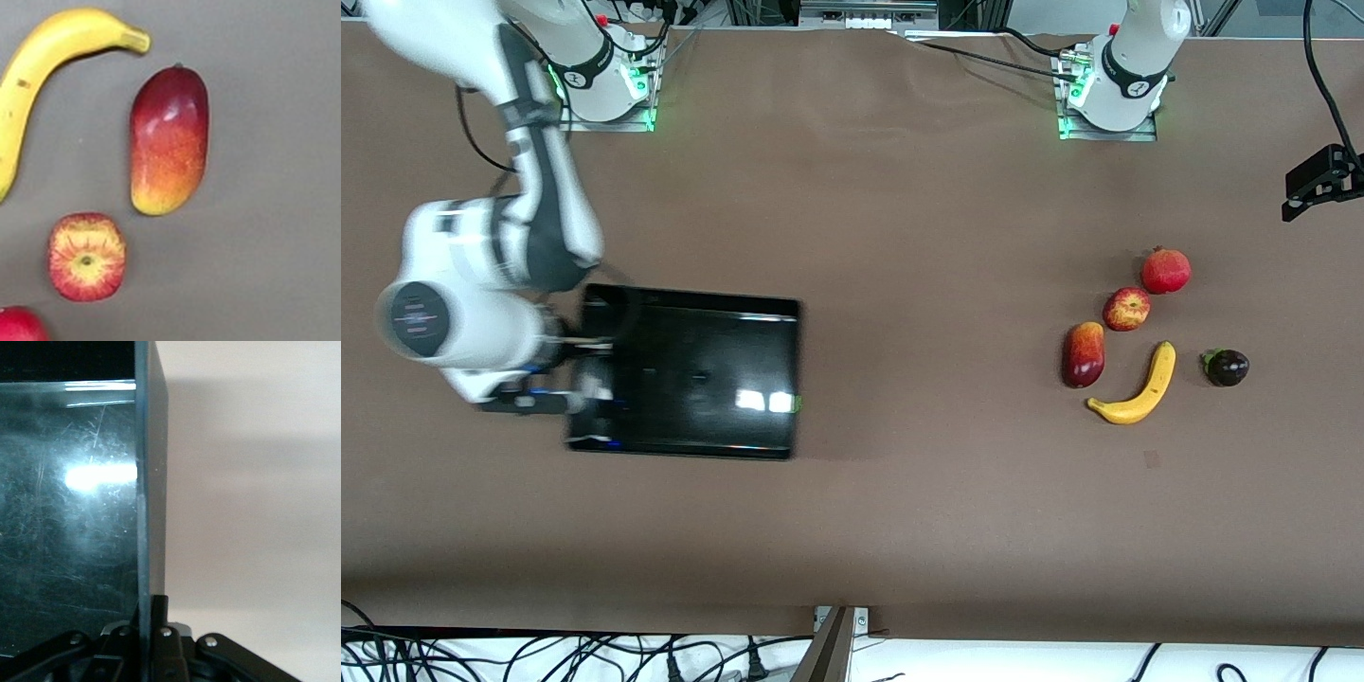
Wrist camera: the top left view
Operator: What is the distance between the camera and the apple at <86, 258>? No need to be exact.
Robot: 55 centimetres
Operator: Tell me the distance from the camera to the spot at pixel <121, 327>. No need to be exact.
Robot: 62 centimetres
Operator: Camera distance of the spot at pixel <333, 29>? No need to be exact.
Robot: 62 centimetres
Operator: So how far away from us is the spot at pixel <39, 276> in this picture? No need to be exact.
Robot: 60 centimetres
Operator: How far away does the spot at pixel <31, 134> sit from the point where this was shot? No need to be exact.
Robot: 58 centimetres
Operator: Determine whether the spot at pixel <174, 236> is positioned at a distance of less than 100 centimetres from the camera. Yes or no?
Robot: Yes
